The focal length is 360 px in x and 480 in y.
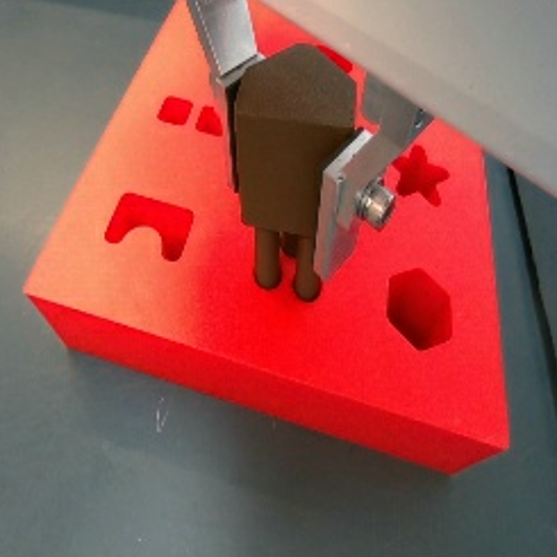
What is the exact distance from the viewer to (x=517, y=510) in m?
0.192

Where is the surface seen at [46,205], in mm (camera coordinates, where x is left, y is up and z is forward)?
(163, 38, 244)

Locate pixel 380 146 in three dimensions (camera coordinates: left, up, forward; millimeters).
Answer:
(-30, 29, 105)

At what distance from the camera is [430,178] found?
232 mm

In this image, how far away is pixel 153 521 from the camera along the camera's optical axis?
175mm

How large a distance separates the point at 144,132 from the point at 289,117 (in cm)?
13.0

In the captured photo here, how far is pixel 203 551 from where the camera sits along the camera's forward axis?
17.2cm

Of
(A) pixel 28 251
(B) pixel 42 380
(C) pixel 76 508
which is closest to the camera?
(C) pixel 76 508

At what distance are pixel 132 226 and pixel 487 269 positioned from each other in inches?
7.91

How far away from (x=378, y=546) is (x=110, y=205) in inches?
7.60

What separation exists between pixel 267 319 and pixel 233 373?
1.02 inches

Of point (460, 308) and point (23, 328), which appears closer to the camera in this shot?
point (460, 308)

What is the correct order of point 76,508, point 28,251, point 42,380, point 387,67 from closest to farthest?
point 387,67, point 76,508, point 42,380, point 28,251

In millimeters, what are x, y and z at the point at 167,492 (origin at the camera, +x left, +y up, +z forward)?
(57, -83, 180)

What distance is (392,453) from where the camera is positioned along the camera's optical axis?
0.194 meters

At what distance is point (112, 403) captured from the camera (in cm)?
19.6

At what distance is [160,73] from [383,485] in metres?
0.234

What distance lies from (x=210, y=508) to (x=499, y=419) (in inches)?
5.57

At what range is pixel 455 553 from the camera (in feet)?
0.593

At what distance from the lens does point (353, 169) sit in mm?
107

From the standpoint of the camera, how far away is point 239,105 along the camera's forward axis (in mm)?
119

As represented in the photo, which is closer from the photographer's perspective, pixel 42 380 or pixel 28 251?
pixel 42 380

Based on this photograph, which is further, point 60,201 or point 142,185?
point 60,201
